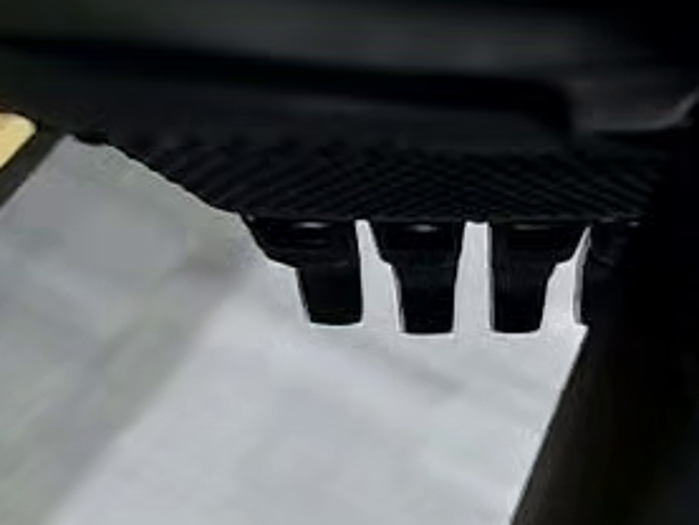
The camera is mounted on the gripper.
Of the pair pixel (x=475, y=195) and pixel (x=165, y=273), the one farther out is pixel (x=165, y=273).
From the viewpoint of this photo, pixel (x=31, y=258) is 79.0 cm away.
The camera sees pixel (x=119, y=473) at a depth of 67.9 cm.
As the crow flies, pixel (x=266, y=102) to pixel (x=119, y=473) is 67.8 cm.
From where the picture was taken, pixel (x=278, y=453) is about 69.0 cm away.
